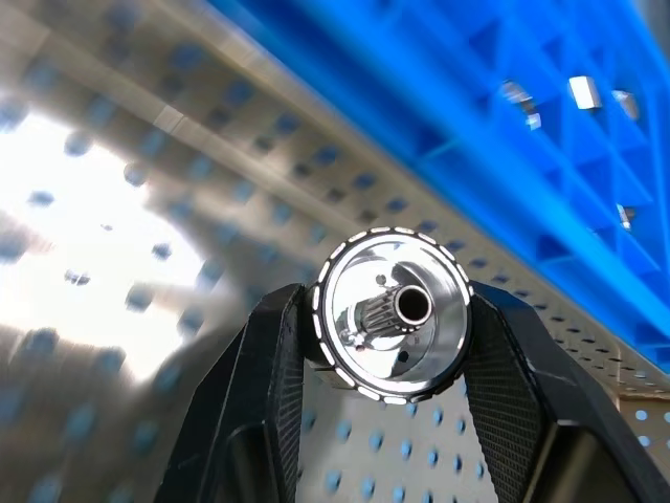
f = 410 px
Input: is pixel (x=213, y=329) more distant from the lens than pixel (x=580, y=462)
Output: yes
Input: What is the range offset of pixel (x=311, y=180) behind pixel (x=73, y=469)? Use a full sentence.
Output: The offset in depth of pixel (x=311, y=180) relative to pixel (x=73, y=469) is 0.044 meters.
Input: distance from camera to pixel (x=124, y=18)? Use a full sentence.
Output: From the lens, pixel (x=124, y=18) is about 0.091 meters away.
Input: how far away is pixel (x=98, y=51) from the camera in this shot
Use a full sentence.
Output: The estimated depth of pixel (x=98, y=51) from the camera is 0.098 meters.
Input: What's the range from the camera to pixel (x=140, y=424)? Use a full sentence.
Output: In this image, the depth of pixel (x=140, y=424) is roughly 0.096 meters.
